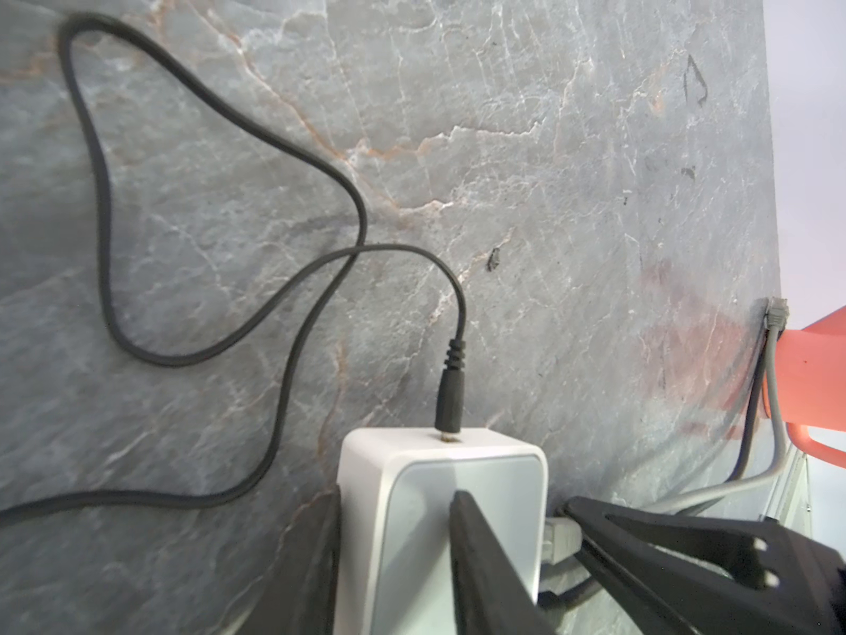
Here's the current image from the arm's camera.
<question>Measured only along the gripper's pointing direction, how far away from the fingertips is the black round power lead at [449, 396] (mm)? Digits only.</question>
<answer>24</answer>
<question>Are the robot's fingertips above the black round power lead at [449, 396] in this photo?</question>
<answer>no</answer>
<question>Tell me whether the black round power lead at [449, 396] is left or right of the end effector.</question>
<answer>right</answer>
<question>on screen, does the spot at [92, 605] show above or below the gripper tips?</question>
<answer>below</answer>
